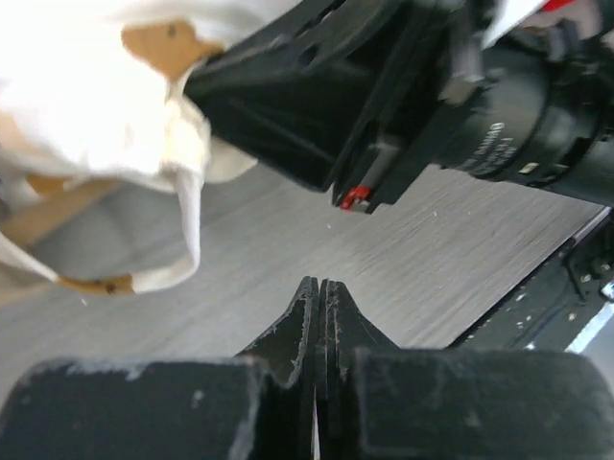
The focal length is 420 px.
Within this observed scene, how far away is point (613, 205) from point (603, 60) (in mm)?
63

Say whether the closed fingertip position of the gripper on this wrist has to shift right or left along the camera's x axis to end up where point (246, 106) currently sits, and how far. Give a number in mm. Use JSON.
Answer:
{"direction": "left", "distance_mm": 29}

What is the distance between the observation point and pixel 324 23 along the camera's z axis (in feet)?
0.439

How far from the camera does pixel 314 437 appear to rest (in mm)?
63

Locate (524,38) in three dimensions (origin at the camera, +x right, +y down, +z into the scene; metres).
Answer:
(0.073, -0.064, 0.134)

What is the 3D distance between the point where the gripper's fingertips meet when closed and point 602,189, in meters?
0.117

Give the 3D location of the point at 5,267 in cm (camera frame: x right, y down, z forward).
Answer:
(-13.9, 1.8, 19.8)

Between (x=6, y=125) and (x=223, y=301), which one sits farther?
(x=223, y=301)

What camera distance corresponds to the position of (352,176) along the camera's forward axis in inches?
6.37

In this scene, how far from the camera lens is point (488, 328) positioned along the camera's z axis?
451 mm

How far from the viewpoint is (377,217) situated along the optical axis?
1.334 feet

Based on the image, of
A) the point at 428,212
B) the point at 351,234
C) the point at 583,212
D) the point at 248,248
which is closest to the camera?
the point at 248,248

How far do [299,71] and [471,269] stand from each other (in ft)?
1.242

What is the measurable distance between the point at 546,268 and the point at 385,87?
468 mm

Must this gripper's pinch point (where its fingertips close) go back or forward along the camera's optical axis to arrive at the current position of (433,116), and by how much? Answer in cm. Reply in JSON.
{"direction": "back", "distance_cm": 2.9}

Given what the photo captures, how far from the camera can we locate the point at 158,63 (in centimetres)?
14.8

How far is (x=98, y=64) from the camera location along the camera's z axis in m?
0.143

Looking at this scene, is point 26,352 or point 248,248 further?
point 248,248

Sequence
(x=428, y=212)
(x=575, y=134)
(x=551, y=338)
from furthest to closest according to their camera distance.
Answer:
(x=551, y=338) > (x=428, y=212) > (x=575, y=134)

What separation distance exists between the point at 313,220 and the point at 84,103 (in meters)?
0.251

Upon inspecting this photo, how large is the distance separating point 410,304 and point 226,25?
0.323m

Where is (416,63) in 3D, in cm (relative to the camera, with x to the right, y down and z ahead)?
(3.2, -4.8, 11.8)

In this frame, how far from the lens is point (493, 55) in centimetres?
13.0

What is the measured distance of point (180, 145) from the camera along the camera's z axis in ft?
0.497

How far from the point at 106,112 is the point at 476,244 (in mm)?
409

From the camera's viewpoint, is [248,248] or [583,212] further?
[583,212]

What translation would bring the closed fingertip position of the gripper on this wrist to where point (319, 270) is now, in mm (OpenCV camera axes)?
(6, 18, 228)
